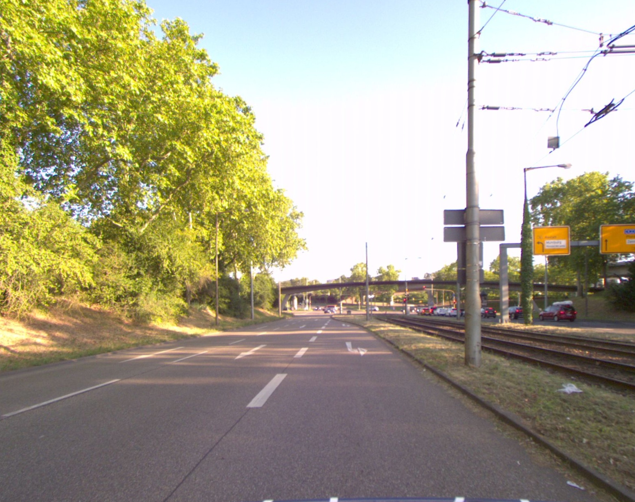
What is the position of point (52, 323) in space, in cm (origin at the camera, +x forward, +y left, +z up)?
(1742, 1258, -345)

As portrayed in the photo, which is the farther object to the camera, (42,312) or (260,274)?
(260,274)

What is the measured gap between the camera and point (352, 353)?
1279 cm

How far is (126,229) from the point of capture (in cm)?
2726

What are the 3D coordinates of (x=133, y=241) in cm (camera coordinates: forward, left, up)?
(2728, 1341, 51)

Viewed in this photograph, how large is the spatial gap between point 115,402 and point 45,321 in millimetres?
13511

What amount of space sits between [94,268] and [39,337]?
3648 millimetres

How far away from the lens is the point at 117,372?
34.6 ft

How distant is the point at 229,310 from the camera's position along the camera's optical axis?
43082mm

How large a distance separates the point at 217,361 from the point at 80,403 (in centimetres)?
550

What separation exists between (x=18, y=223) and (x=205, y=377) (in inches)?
550

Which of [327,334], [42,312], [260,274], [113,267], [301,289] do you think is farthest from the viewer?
[301,289]

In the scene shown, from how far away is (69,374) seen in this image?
1059 cm

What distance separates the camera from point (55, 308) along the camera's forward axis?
2042 cm

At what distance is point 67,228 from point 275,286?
54.9 meters

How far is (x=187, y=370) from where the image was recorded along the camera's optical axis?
412 inches

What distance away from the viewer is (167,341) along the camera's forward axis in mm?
19523

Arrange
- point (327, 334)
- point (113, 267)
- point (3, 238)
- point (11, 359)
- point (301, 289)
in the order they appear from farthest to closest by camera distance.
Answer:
point (301, 289), point (113, 267), point (327, 334), point (3, 238), point (11, 359)

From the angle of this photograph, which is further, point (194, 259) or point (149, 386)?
point (194, 259)

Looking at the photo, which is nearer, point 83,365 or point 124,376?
point 124,376

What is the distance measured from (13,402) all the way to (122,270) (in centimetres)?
1836

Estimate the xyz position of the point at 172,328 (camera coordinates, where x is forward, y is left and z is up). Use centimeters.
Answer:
(2606, 1064, -555)

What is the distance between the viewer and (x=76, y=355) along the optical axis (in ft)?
44.6
